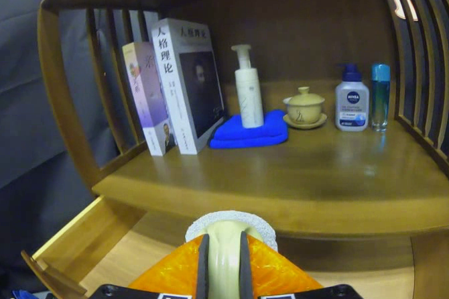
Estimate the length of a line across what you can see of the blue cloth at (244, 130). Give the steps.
Actual size ~ 13.1 cm
Edges: (213, 135), (287, 125)
Apparent size = sqrt((287 - 213)**2 + (135 - 125)**2) = 75 px
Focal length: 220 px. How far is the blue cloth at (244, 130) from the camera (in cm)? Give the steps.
Distance = focal length * actual size / apparent size = 220 * 13.1 / 75 = 38.4 cm
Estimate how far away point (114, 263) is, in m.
0.287
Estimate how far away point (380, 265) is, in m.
0.202
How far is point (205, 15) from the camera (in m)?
0.428
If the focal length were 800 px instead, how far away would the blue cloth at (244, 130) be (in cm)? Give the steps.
Distance = focal length * actual size / apparent size = 800 * 13.1 / 75 = 139.7 cm
